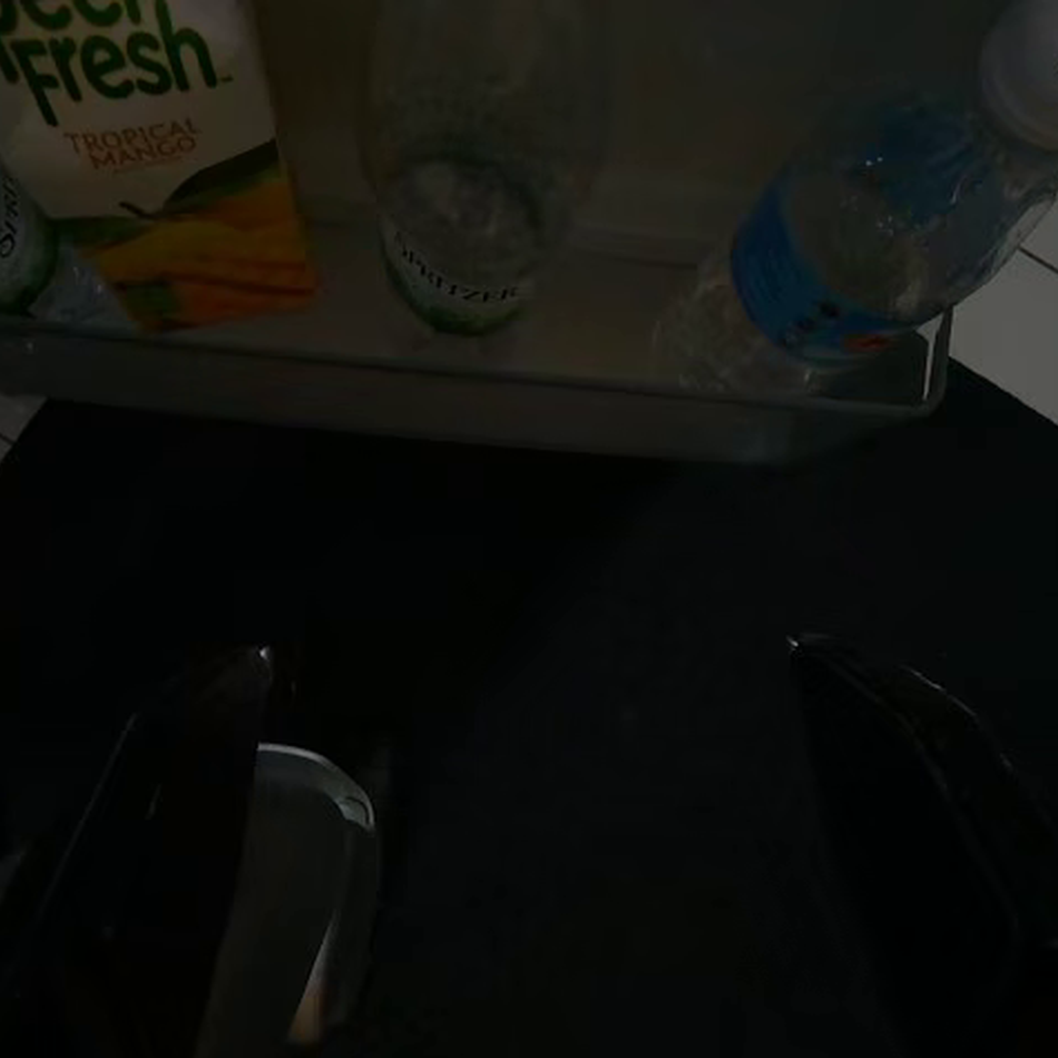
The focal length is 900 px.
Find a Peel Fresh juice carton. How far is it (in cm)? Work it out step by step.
Location: (148, 136)
Edges: (16, 176), (270, 115)
Size in the image = sqrt((270 - 16)**2 + (176 - 115)**2) = 261 px
Actual size ~ 6.2 cm
Depth = focal length * actual size / size in the image = 900 * 6.2 / 261 = 21.4 cm
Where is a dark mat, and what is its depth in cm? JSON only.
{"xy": [629, 580], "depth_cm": 62.3}
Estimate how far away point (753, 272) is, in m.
0.246
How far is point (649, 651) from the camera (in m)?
0.618
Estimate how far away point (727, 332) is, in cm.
27.0
